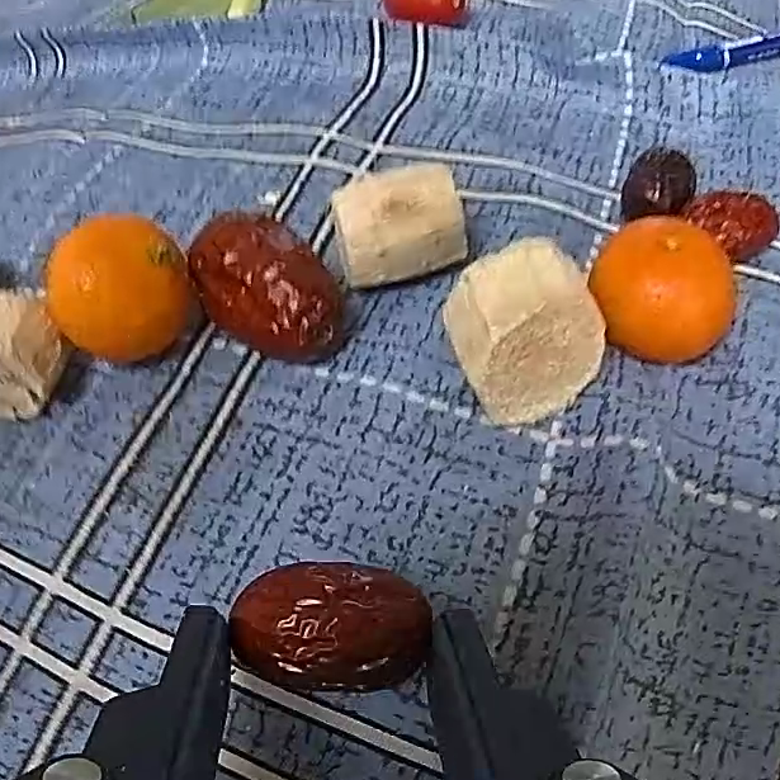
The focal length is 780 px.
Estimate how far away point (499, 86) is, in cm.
23.7
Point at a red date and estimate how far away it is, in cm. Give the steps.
Pixel: (330, 624)
Endpoints: (230, 627), (433, 627)
Size in pixels = 433 - 230 = 203 px
Actual size: about 3.2 cm
Distance from the camera = focal length * actual size / size in pixels = 780 * 3.2 / 203 = 12.3 cm
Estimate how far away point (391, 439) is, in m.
0.16
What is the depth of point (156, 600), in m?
0.15
